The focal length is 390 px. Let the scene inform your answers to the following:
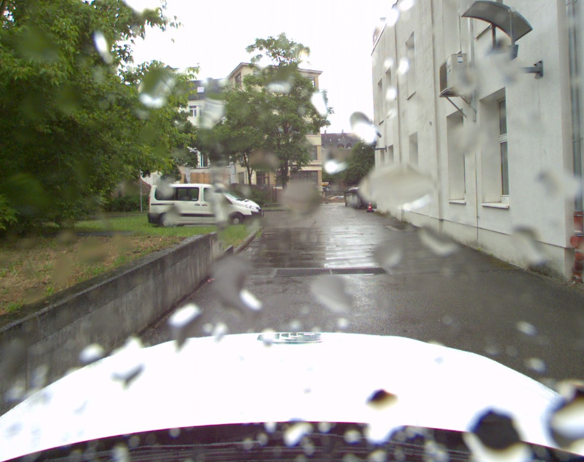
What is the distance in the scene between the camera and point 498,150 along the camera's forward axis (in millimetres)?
8543

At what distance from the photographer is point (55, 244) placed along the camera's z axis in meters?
6.00

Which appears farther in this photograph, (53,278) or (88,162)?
(88,162)

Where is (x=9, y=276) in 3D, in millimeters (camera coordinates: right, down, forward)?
(-2759, 424, 3794)

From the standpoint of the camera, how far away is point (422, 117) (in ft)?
41.2

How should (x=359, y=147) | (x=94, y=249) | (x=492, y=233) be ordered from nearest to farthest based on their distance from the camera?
(x=94, y=249)
(x=492, y=233)
(x=359, y=147)

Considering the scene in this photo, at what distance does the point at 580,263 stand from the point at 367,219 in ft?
38.1

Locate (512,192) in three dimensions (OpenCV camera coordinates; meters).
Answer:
(4.11, -0.73, 7.35)

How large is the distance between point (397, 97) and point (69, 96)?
1283cm

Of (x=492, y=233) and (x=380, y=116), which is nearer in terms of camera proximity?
(x=492, y=233)

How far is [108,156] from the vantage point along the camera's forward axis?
23.9 feet

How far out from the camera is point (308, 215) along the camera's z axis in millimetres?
20957

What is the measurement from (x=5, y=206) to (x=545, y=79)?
27.0ft

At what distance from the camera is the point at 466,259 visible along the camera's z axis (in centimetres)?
811

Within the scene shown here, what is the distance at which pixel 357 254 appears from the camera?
9.15m

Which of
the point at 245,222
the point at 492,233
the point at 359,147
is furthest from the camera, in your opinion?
the point at 359,147

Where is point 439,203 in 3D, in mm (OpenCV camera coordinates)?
(4222, -830, 11278)

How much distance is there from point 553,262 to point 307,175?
58.5 metres

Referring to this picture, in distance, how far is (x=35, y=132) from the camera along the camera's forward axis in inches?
249

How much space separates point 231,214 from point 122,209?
17.7 metres

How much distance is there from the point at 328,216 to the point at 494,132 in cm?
1214

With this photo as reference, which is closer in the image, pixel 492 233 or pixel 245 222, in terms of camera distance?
pixel 492 233

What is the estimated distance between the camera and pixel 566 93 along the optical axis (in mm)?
5757
